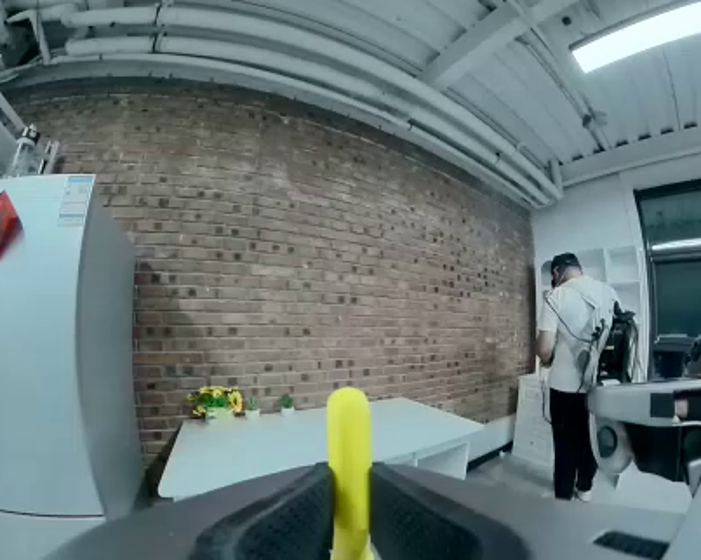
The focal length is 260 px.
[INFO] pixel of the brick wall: 307,261
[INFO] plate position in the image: no plate in view
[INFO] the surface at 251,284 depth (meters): 1.18
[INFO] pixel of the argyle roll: not in the image
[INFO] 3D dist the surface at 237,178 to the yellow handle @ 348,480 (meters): 1.41
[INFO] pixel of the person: 578,364
